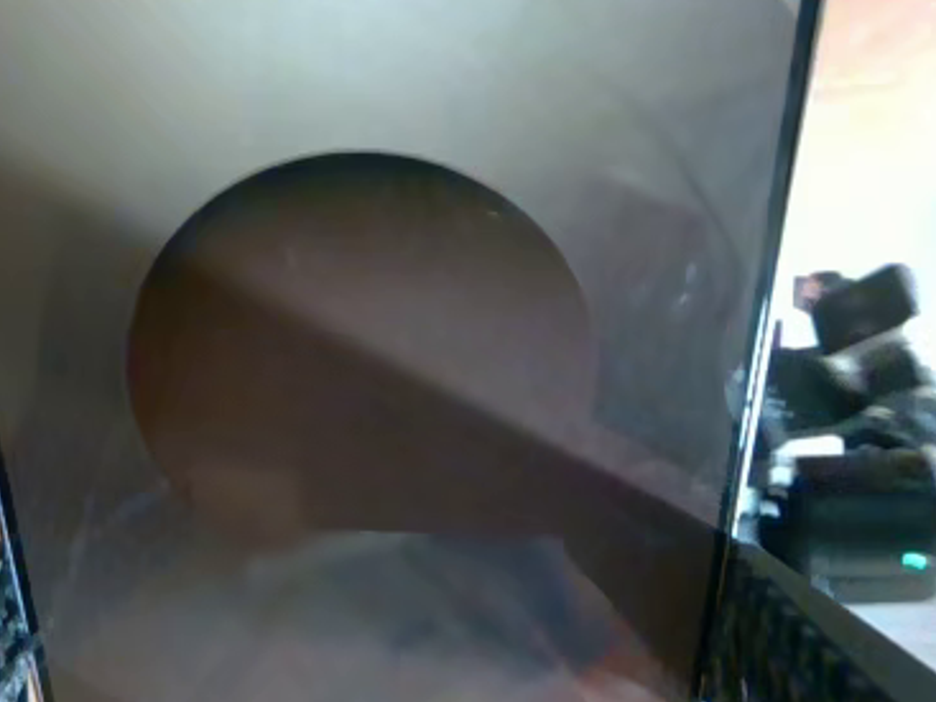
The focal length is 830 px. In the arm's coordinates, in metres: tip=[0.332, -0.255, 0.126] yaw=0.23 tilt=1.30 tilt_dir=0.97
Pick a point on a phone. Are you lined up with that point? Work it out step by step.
Phone: at (363, 90)
Spot straight below the gripper: (357, 594)
Offset right in the image: about -0.034 m
Offset up in the image: about 0.044 m
Image right, in the arm's axes = (cos(yaw), sin(yaw)) = (cos(0.23), sin(0.23)) = (0.974, 0.228)
Image up, in the arm's axes = (-sin(yaw), cos(yaw)) = (-0.228, 0.974)
Move = offset right * image right + offset up * image up = -0.034 * (0.974, 0.228) + 0.044 * (-0.228, 0.974) = (-0.043, 0.035) m
Target = tip + move = (0.332, -0.255) + (-0.043, 0.035) = (0.289, -0.220) m
Distance to move = sqrt((-0.043)^2 + 0.035^2) = 0.055 m
Lined up (within 0.02 m)? 0.055 >= 0.02, so no
